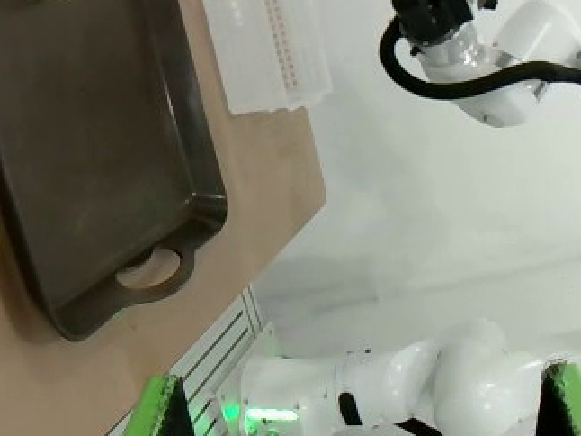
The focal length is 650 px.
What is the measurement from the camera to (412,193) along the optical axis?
5.885ft

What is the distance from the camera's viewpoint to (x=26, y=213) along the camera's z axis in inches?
15.97

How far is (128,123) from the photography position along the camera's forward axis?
537 mm

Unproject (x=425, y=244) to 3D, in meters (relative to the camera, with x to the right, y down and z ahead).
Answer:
(0.384, 0.076, 1.834)

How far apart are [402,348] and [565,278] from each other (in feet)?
3.280

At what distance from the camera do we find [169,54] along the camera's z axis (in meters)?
0.599

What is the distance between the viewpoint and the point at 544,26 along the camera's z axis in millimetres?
741

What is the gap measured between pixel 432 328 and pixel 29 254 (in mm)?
1664

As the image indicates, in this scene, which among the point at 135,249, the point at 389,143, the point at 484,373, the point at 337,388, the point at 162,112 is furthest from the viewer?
the point at 389,143

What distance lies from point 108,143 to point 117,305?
0.447 ft

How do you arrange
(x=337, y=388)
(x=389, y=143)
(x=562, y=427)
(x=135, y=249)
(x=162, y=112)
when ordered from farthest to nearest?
1. (x=389, y=143)
2. (x=337, y=388)
3. (x=162, y=112)
4. (x=135, y=249)
5. (x=562, y=427)

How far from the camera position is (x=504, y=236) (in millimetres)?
1767

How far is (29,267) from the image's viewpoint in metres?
0.384

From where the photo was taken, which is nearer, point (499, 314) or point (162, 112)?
point (162, 112)

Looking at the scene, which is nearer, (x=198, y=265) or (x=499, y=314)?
(x=198, y=265)

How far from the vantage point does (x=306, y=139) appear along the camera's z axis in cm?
100.5

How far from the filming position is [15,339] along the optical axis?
380 mm

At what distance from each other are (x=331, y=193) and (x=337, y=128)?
19.0 centimetres

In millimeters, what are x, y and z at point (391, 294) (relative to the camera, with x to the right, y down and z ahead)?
(296, 228, 1909)

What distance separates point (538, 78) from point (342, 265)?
121.2 cm

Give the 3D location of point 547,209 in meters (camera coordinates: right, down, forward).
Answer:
(0.707, -0.018, 1.703)

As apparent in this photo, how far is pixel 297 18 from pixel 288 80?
0.283 ft
